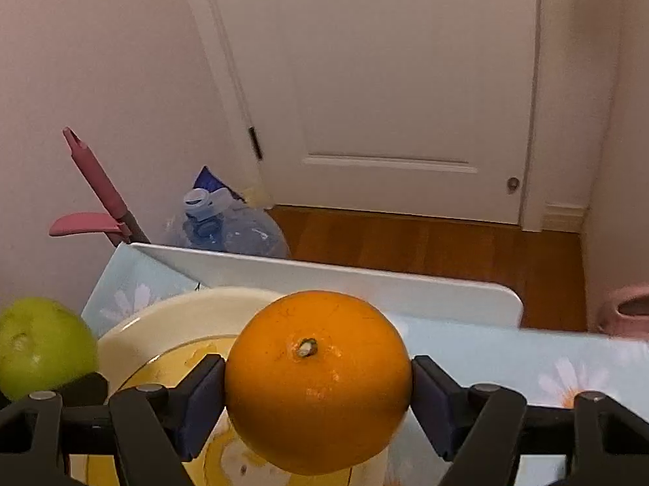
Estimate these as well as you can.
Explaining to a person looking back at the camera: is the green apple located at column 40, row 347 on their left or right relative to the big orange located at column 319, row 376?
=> Right.
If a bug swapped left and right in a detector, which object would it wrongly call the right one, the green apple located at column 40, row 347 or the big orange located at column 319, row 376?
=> The green apple.
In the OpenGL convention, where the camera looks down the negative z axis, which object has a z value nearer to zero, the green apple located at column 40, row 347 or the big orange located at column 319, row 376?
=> The big orange.
